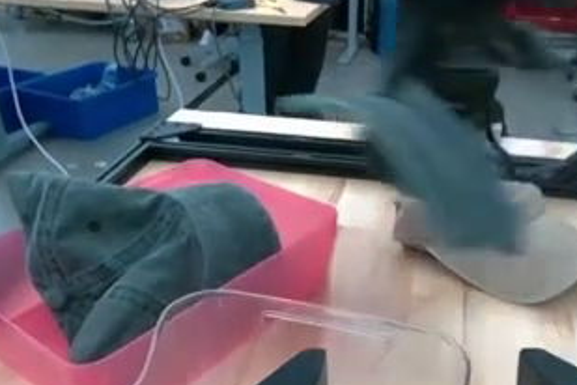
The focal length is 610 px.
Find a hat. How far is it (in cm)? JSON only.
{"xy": [131, 247], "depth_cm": 45.3}
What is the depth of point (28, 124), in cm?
313.7
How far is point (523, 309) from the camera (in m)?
0.531
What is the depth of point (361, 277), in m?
0.562
